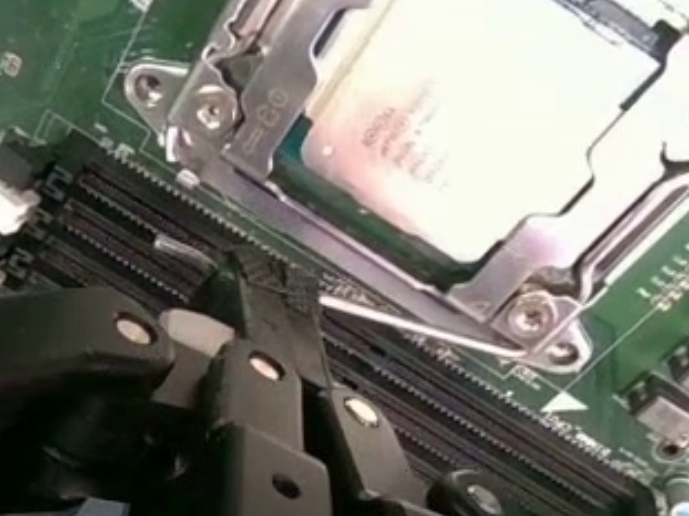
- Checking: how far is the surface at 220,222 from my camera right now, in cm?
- 17.5 cm
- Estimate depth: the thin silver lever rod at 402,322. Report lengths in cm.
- 18.0 cm
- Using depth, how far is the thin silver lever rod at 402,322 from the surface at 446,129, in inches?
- 1.7 in
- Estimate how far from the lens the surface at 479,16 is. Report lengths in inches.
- 5.7 in
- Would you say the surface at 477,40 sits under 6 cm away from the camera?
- no
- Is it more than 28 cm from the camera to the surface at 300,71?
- no
